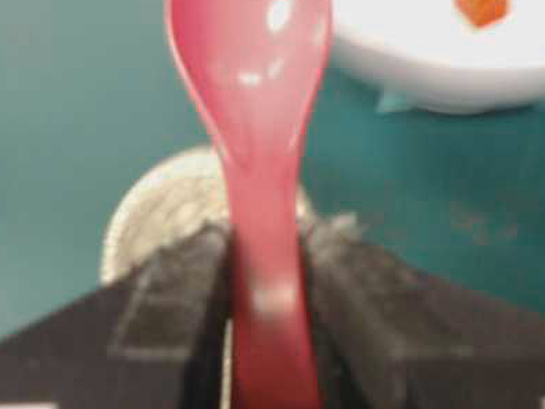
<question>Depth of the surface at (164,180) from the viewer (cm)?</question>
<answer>Roughly 27.7cm</answer>
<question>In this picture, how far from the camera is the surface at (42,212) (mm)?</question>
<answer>Roughly 306mm</answer>
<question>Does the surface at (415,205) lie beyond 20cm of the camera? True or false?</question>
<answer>True</answer>
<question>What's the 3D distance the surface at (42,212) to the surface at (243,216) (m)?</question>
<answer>Roughly 0.167m</answer>
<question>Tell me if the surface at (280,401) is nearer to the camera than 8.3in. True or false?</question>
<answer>True</answer>
